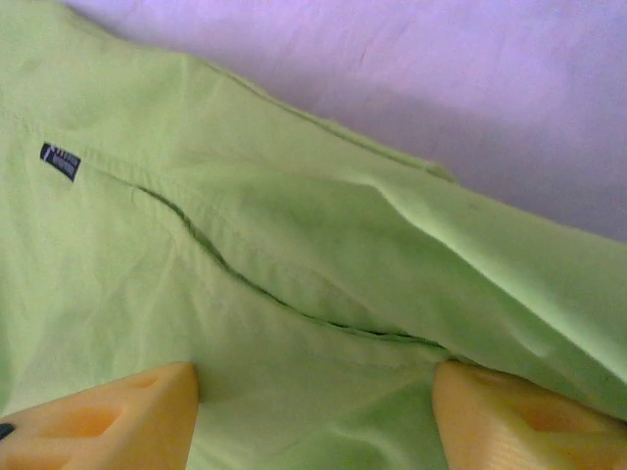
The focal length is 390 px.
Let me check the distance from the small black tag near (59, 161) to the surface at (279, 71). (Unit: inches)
3.6
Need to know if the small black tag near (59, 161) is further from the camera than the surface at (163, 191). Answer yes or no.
Yes
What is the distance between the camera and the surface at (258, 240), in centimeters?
9.4
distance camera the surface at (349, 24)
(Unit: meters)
0.082
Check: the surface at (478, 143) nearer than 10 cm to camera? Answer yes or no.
Yes
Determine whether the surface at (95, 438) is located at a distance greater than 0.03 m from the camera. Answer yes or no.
Yes
